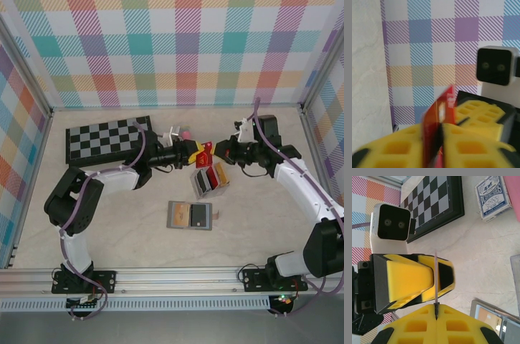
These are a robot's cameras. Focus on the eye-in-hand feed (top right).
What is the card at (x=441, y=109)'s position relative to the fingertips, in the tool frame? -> 0.4cm right / 1.4cm up / 0.3cm forward
